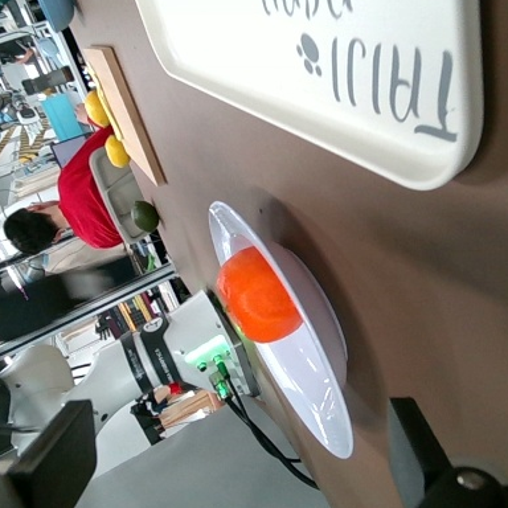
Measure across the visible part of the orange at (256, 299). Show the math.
Real size: about 6.8 cm
Edge pixels: (230, 258), (281, 337)
Size in the image = sqrt((281 - 230)^2 + (337 - 258)^2) = 94 px
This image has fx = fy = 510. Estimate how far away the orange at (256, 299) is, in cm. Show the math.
Distance = focal length * real size / size in the image = 510 * 6.8 / 94 = 36.9 cm
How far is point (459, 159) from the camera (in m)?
0.161
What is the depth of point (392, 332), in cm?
29.0
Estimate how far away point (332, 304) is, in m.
0.363
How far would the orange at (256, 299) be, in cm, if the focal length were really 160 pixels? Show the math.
Distance = focal length * real size / size in the image = 160 * 6.8 / 94 = 11.6 cm
